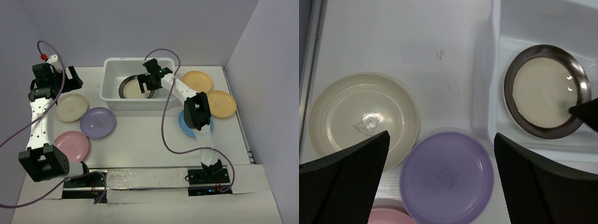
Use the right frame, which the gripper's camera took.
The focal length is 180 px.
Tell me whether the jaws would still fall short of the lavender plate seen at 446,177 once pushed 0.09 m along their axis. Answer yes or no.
No
